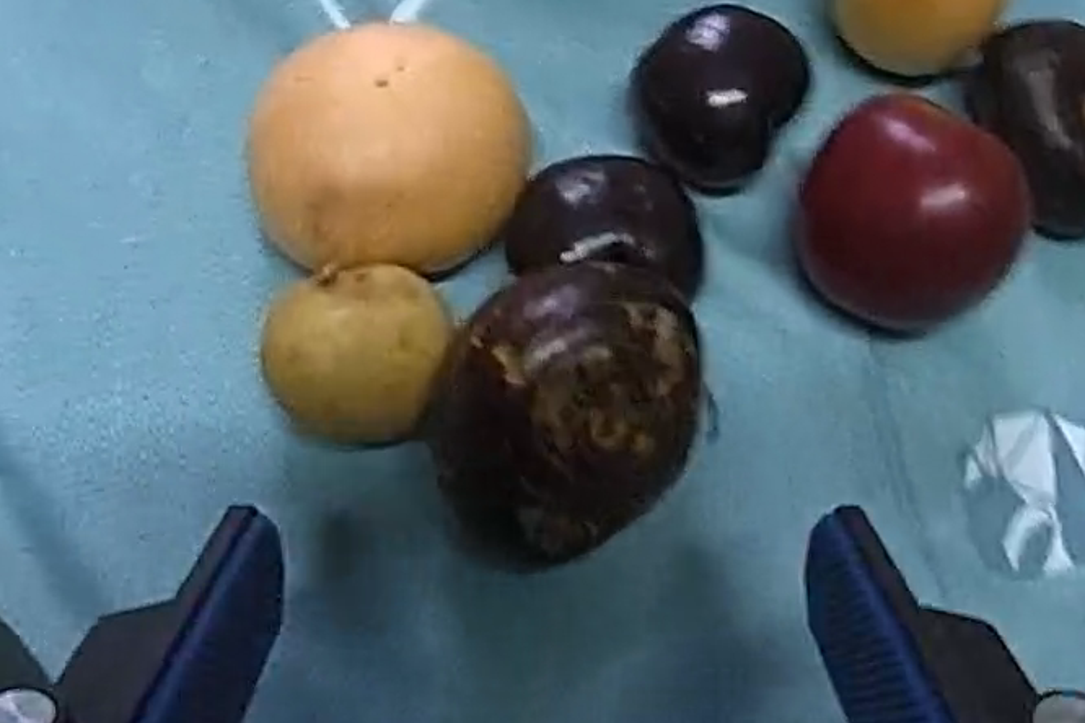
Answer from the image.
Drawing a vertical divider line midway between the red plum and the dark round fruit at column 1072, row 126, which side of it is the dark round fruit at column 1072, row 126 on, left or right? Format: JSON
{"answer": "right"}

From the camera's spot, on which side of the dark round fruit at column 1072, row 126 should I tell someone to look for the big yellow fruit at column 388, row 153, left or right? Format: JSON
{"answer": "left"}

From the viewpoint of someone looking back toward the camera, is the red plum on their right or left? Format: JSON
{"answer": "left"}

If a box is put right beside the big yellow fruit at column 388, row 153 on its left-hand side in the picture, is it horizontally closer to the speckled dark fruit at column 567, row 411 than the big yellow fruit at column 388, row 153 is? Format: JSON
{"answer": "no"}

